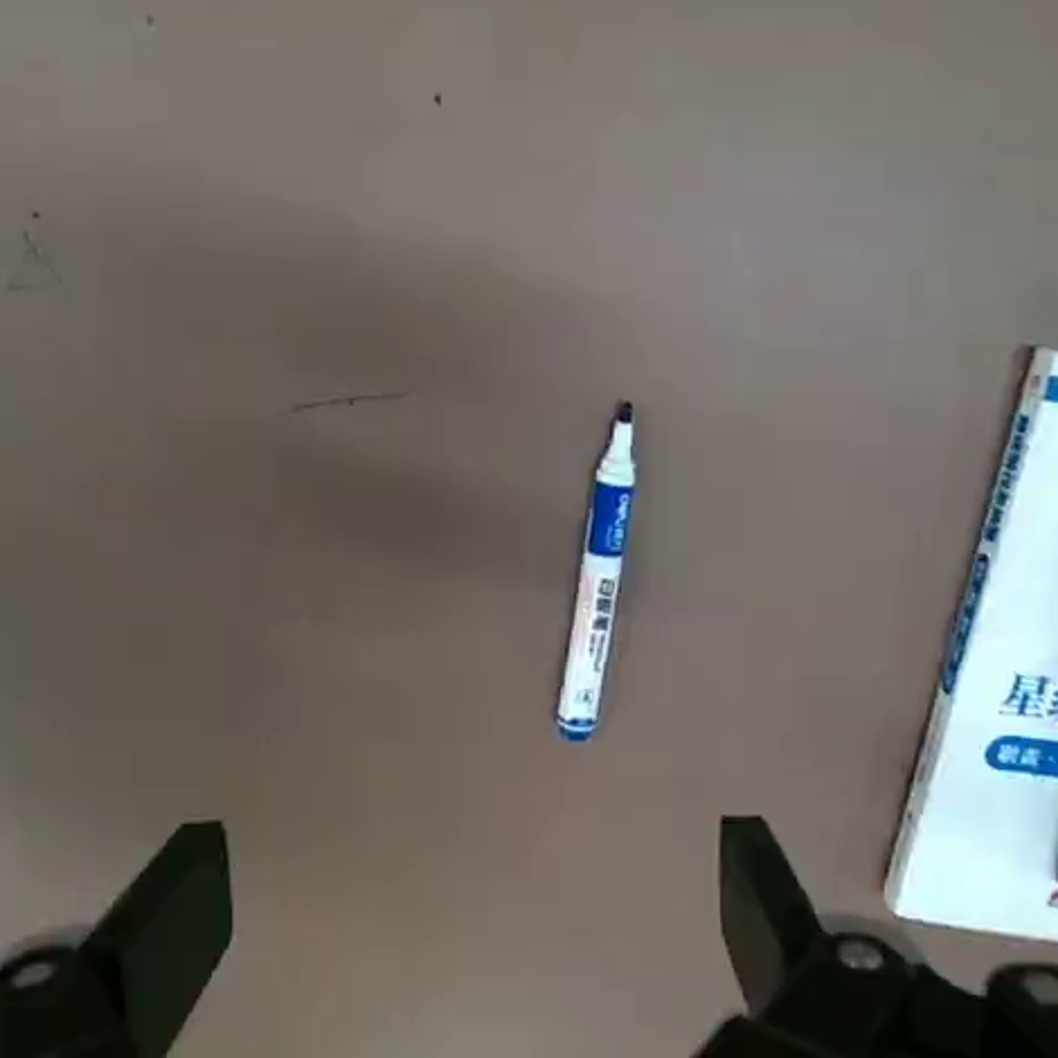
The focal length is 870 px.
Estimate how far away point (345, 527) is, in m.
0.35
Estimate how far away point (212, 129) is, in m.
0.31
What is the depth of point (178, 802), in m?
0.38
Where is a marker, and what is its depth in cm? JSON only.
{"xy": [599, 584], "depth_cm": 33.5}
